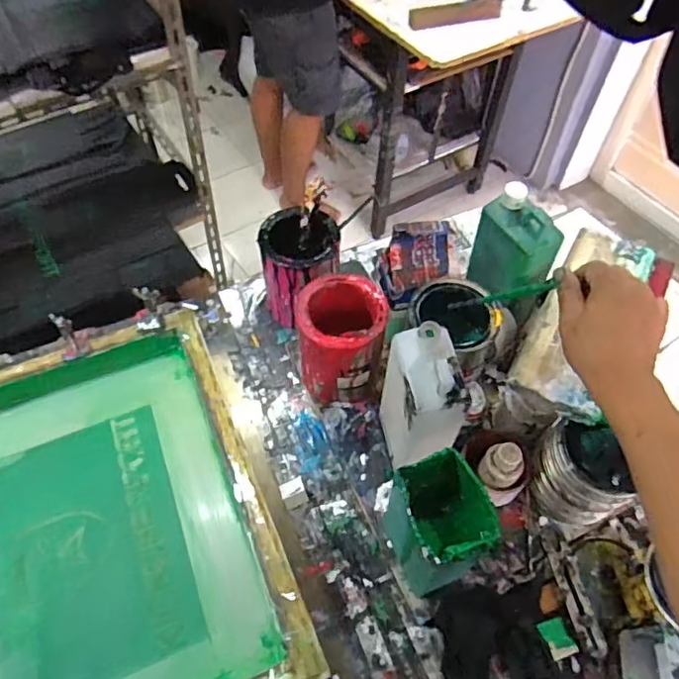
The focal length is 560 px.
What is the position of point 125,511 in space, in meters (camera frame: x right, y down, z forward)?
(-0.257, 0.206, 0.672)

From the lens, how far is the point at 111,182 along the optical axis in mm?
1634

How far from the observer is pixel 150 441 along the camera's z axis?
721 mm

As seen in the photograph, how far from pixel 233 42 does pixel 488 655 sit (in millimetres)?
2519

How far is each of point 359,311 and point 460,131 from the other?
4.917ft

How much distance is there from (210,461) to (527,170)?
2029mm

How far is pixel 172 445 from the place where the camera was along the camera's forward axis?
71.8 cm

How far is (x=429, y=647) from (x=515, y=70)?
1.934 meters

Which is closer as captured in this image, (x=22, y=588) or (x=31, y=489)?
(x=22, y=588)

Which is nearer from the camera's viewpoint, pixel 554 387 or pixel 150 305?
pixel 554 387

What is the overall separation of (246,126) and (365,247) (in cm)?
182.3

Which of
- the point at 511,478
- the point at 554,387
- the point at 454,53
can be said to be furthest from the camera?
the point at 454,53

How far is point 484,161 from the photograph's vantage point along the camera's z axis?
7.067ft

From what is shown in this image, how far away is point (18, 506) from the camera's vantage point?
666mm

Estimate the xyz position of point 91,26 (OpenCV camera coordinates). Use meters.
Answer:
(-0.588, -0.743, 1.327)

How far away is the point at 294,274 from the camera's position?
0.743 m

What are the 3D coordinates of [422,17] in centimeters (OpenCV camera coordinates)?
(21.4, -83.6, 145.2)

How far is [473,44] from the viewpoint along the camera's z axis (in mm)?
1489

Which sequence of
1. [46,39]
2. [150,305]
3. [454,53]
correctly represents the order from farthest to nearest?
1. [454,53]
2. [46,39]
3. [150,305]

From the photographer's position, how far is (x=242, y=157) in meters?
2.528

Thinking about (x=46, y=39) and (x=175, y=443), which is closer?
(x=175, y=443)

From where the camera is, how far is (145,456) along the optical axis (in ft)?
2.325

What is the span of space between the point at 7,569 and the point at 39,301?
107.0cm
